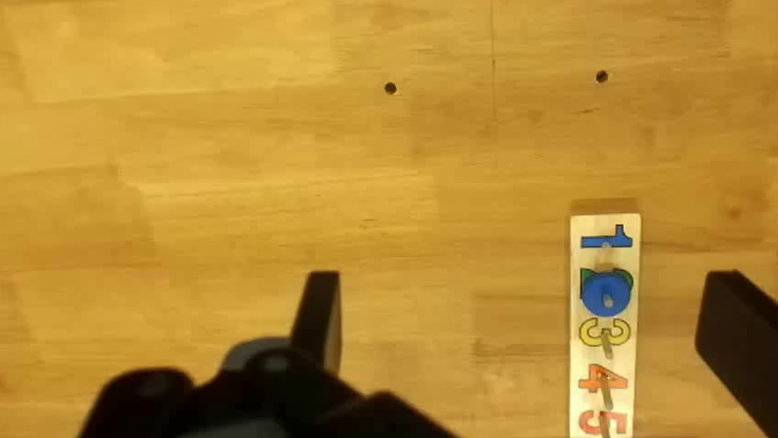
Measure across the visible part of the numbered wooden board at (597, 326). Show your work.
Real span: about 5.4 cm
Opposite edges: (570, 326), (637, 326)
Apparent span = 637 - 570 = 67 px
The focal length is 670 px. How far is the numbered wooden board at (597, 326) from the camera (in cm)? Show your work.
Distance = focal length * real span / apparent span = 670 * 5.4 / 67 = 54.0 cm
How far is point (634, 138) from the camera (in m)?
0.51
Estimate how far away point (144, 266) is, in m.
0.62
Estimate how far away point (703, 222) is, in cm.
52.5
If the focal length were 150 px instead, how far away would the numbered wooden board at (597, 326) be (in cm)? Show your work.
Distance = focal length * real span / apparent span = 150 * 5.4 / 67 = 12.1 cm
